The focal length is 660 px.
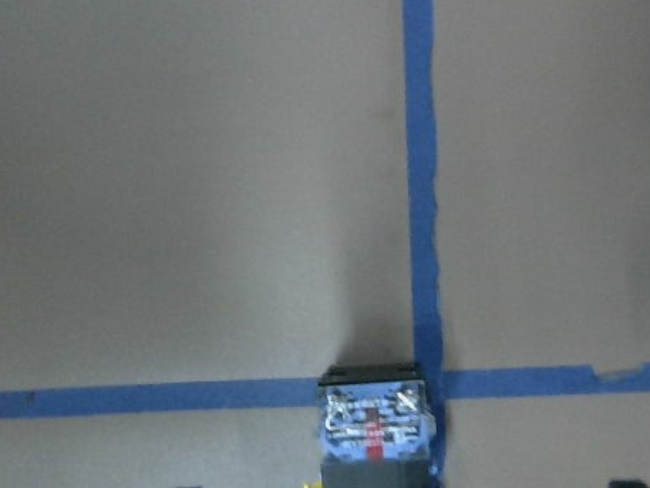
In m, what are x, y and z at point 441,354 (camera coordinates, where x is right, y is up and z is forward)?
(0.039, -0.037, 0.219)

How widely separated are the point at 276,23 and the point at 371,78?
3.6 cm

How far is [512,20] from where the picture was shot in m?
0.213

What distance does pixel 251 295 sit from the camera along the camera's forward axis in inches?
8.84

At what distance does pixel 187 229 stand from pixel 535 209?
0.116 metres

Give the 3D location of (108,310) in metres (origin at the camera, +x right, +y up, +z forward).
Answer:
(-0.074, -0.023, 0.230)

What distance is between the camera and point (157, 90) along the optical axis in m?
0.225

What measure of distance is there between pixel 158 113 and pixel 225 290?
64mm

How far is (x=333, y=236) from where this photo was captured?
22.1 cm

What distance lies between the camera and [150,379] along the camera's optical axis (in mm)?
229

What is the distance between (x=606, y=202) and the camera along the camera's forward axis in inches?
8.34

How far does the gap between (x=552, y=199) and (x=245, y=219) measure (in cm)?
10.2

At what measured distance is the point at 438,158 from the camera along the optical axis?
21.7 centimetres

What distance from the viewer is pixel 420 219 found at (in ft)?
0.715

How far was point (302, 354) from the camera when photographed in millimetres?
224

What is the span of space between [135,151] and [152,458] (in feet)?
0.347

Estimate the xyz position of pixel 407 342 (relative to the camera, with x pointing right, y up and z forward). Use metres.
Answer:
(0.028, -0.033, 0.220)

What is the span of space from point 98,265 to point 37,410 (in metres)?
0.056
